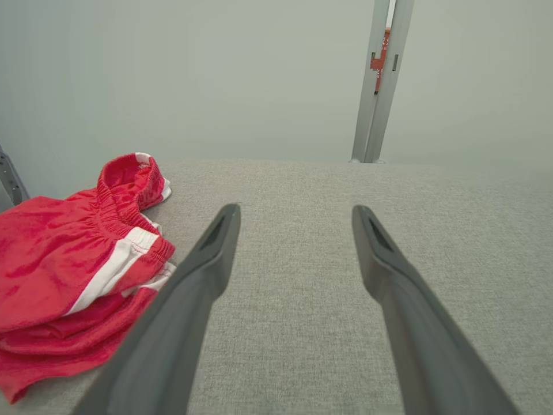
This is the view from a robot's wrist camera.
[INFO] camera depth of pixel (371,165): 43.3 centimeters
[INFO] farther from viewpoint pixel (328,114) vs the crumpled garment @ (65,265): pixel (328,114)
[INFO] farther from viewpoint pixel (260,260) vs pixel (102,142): pixel (102,142)
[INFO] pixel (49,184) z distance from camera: 83.7 centimeters
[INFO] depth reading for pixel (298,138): 72.4 centimeters
